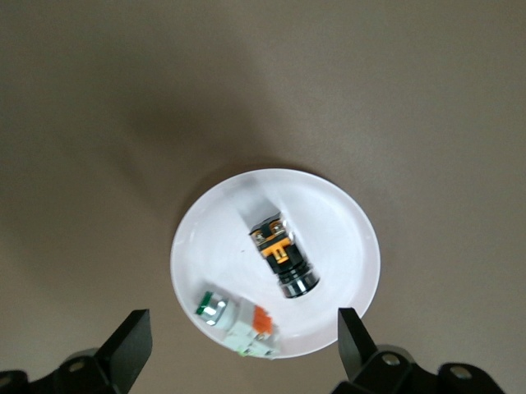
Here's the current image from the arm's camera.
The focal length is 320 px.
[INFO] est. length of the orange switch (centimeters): 6.7
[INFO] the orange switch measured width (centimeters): 2.7
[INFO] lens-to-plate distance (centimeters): 28.1
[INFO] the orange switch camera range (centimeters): 25.7
